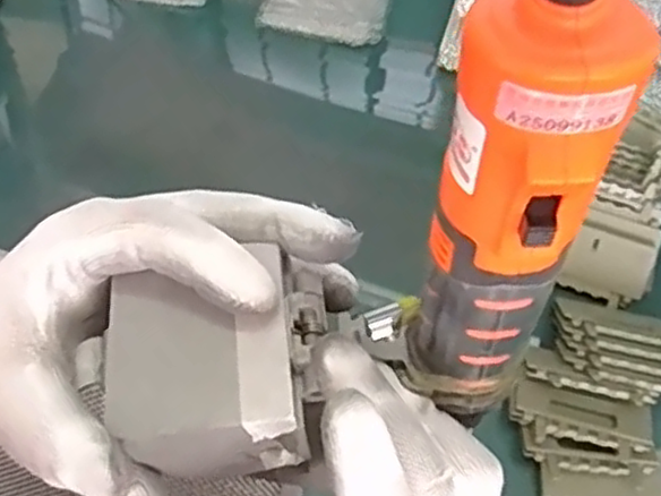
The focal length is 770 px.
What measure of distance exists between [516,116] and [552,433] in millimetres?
412

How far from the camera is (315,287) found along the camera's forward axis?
0.816ft

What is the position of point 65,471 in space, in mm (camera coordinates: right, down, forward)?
(-73, 61, 210)

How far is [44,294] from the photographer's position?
0.242 meters

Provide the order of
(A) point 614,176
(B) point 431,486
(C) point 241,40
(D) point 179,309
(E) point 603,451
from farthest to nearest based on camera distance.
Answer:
(C) point 241,40 → (A) point 614,176 → (E) point 603,451 → (D) point 179,309 → (B) point 431,486

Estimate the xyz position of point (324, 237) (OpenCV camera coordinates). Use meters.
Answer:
(-0.002, -0.004, 0.242)

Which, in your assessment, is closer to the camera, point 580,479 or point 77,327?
point 77,327

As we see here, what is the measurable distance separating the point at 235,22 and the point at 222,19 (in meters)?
0.025

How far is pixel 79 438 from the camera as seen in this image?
213mm

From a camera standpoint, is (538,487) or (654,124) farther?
(654,124)

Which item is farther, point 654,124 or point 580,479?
point 654,124

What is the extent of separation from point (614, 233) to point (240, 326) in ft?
1.384

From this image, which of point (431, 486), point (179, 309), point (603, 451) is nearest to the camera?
point (431, 486)

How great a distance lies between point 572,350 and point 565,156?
41.7 cm

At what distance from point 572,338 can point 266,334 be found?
1.186 feet

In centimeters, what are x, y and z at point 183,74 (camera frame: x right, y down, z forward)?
(-27.5, -32.6, 140.9)

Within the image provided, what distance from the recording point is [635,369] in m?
0.530

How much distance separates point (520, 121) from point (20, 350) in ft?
0.566

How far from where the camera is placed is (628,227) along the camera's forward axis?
0.584 metres

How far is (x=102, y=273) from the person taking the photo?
239 mm

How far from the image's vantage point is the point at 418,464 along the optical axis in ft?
0.709

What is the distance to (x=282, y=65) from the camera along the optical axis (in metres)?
1.355

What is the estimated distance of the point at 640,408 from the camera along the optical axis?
521 millimetres
